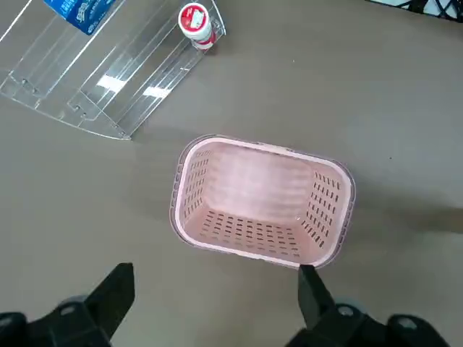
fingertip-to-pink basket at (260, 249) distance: 0.377m
